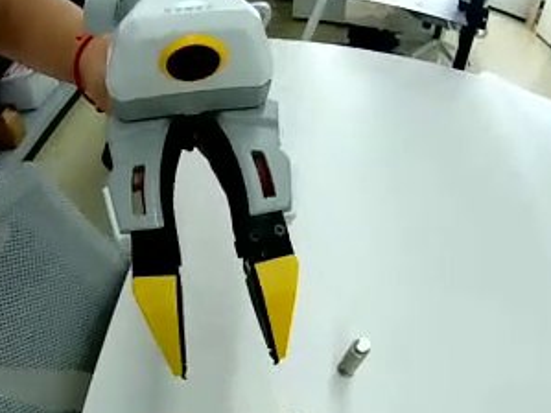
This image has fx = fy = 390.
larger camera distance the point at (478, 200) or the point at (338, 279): The point at (478, 200).
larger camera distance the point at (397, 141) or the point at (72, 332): The point at (397, 141).
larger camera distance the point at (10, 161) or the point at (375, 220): The point at (10, 161).
